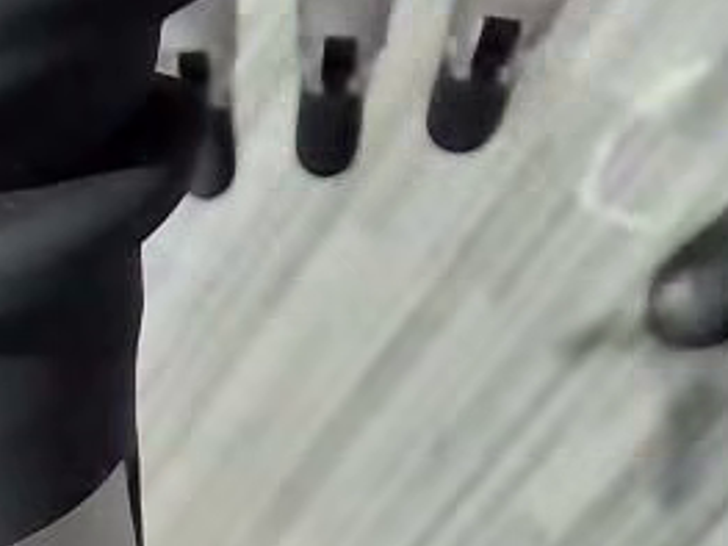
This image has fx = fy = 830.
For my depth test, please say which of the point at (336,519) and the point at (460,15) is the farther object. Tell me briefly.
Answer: The point at (336,519) is the more distant one.
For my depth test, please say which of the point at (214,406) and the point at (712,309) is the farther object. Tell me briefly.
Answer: The point at (214,406) is the more distant one.
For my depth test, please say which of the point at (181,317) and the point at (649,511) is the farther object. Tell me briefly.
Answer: The point at (181,317) is the more distant one.
